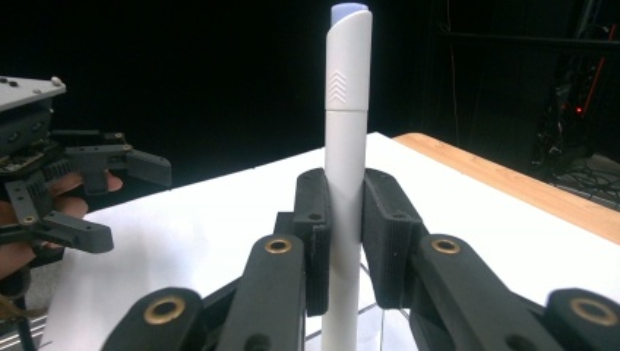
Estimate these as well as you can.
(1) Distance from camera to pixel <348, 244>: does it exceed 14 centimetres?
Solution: No
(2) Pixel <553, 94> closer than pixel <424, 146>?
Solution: No
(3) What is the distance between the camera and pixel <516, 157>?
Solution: 145.7 centimetres
